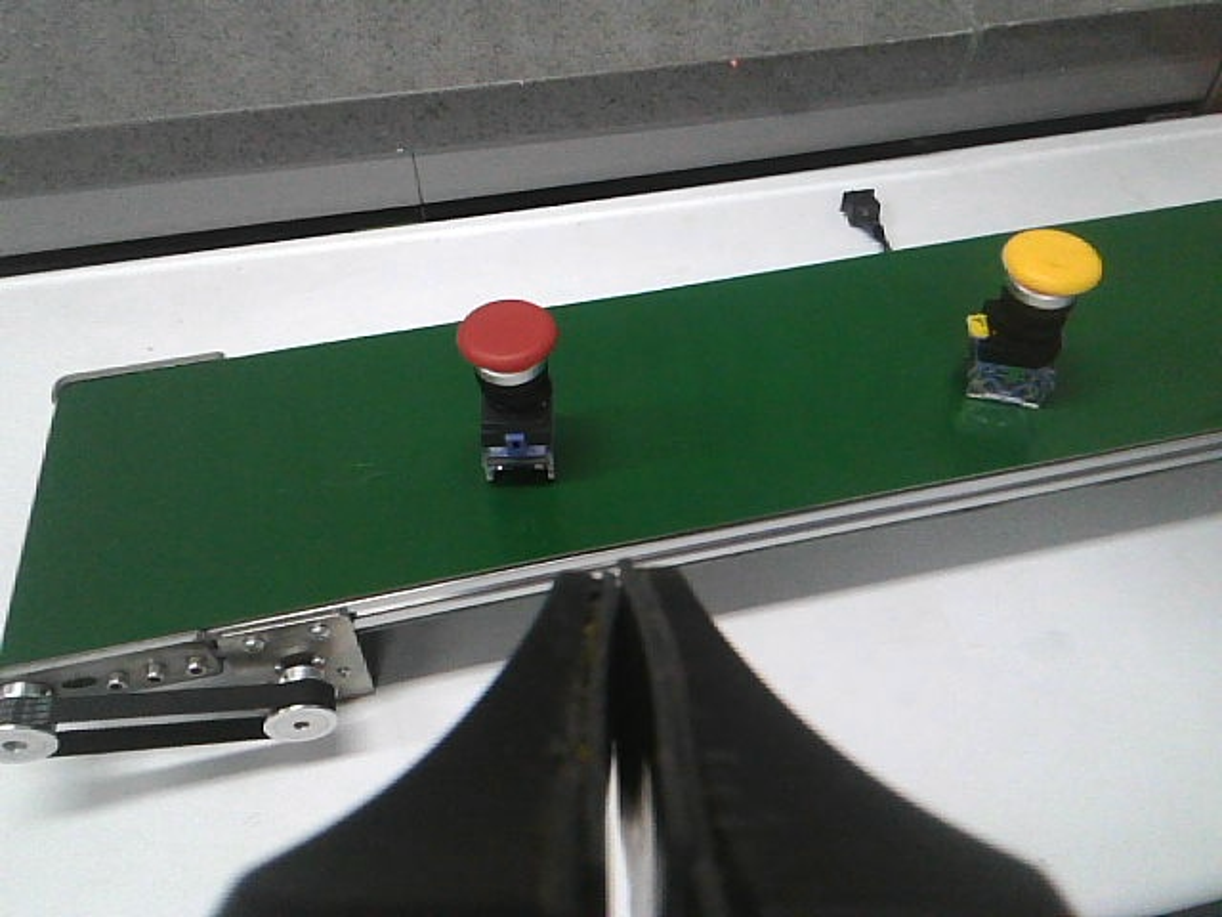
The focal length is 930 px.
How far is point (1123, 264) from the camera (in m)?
0.481
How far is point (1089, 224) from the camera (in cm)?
50.3
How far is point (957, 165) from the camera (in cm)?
66.9
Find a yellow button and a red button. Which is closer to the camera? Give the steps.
Yellow button: at (1051, 262), depth ≈ 37.8 cm
Red button: at (508, 335), depth ≈ 34.1 cm
Compare the depths: 34.1 < 37.8
Closer: red button
